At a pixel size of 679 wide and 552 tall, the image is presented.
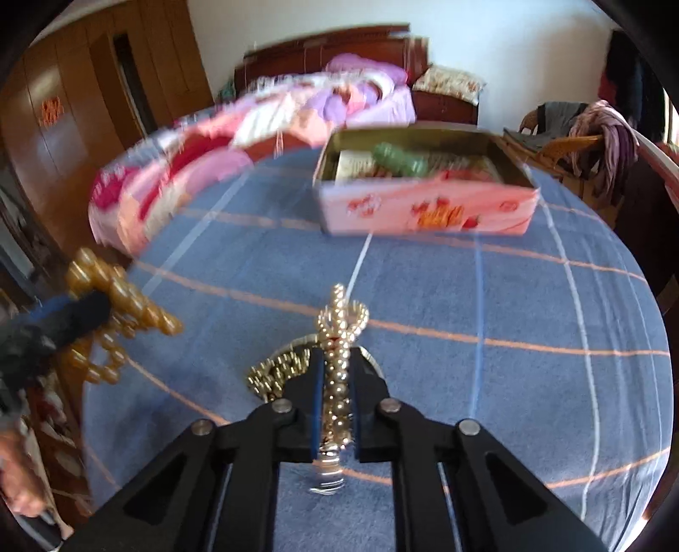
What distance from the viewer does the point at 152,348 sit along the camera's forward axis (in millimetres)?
163

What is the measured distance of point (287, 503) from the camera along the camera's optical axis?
9.5 cm

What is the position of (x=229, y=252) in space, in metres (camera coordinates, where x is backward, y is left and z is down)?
(-0.224, 0.093, -0.034)

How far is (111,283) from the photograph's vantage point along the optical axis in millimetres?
85

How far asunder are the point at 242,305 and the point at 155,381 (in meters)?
0.088

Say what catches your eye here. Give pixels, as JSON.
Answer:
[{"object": "pearl strand", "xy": [338, 361]}]

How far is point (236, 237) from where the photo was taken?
236 millimetres

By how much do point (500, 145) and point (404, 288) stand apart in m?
0.213

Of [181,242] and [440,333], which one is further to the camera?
[181,242]

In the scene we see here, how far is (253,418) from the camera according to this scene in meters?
0.070

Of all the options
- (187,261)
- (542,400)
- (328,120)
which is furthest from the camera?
(328,120)

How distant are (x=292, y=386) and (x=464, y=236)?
0.604 feet

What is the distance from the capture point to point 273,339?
162 mm

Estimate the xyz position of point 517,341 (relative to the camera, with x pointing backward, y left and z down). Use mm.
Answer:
(-131, -117, 33)

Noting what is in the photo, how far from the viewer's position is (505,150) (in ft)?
0.660

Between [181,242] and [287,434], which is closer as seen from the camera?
[287,434]

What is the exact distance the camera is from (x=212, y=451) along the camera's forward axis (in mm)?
55
